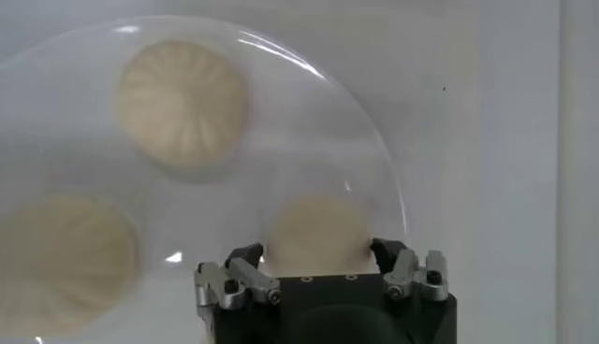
- Tell me which of the surface at (142, 253) and the surface at (547, 92) sits nearer to the lens.
[1] the surface at (547, 92) [2] the surface at (142, 253)
- [2] the surface at (142, 253)
- the depth at the surface at (433, 80)?
[1] 291 millimetres [2] 639 millimetres
- [1] 291 millimetres
- Let me check the distance from the surface at (56, 279) to the surface at (460, 160).
[1] 347 millimetres [2] 572 millimetres
- [1] 347 millimetres
- I want to know how far the surface at (204, 147) is from the camera.
[1] 210 millimetres [2] 122 millimetres
- [1] 210 millimetres
